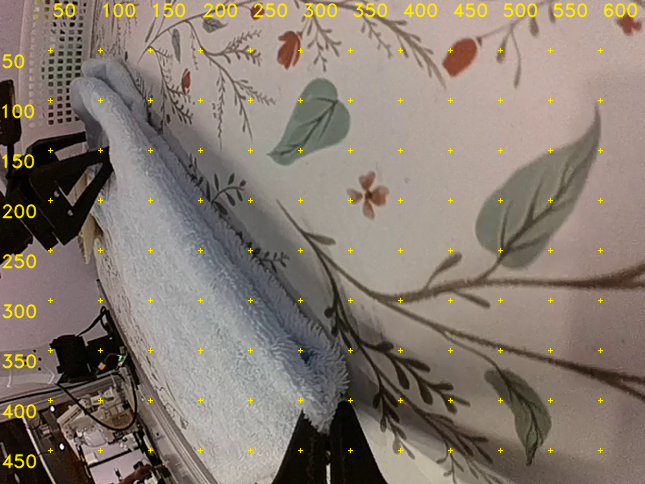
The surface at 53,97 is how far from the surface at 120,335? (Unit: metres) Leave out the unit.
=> 0.429
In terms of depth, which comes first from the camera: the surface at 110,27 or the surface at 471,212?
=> surface at 471,212
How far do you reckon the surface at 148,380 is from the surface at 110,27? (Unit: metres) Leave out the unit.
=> 0.447
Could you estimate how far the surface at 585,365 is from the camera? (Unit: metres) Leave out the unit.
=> 0.049
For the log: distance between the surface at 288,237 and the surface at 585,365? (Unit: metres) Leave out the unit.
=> 0.086
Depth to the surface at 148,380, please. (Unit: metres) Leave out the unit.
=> 0.414
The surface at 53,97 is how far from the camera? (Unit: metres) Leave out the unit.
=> 0.333
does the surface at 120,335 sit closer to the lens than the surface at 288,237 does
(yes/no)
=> no
